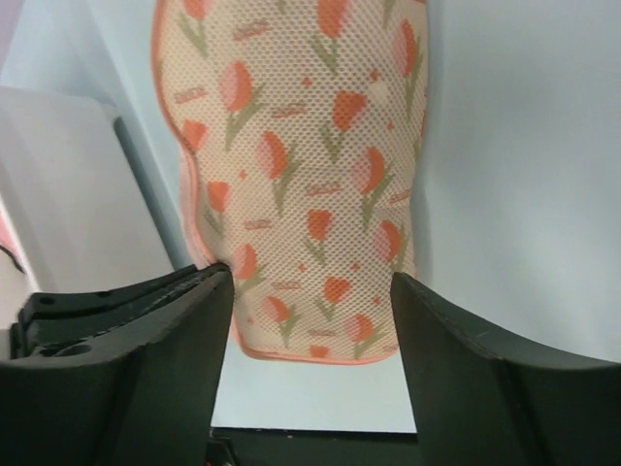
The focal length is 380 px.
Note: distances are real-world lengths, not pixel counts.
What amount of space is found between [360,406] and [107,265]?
305 millimetres

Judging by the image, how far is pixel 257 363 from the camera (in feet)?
1.523

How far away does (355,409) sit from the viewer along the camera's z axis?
0.390 m

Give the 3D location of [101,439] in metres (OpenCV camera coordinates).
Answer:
(-0.036, 0.035, 0.063)

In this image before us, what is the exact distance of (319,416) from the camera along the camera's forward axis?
0.424 metres

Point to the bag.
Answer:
(302, 175)

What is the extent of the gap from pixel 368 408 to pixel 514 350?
0.345 metres

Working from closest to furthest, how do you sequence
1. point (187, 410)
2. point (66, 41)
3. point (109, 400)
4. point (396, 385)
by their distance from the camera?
point (109, 400) → point (187, 410) → point (396, 385) → point (66, 41)

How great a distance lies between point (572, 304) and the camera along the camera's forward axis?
0.828 feet

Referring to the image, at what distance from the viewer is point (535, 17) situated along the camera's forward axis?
8.84 inches

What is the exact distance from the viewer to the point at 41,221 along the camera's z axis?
36.2cm

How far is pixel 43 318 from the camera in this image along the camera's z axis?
0.734 feet

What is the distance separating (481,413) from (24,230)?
1.340 ft

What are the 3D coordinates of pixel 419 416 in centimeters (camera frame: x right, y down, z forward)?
(3.2, 5.7, 11.5)

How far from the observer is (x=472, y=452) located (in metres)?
0.079

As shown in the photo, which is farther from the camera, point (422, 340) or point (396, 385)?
point (396, 385)

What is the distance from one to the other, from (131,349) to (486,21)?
0.882 feet

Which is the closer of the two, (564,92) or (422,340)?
(422,340)
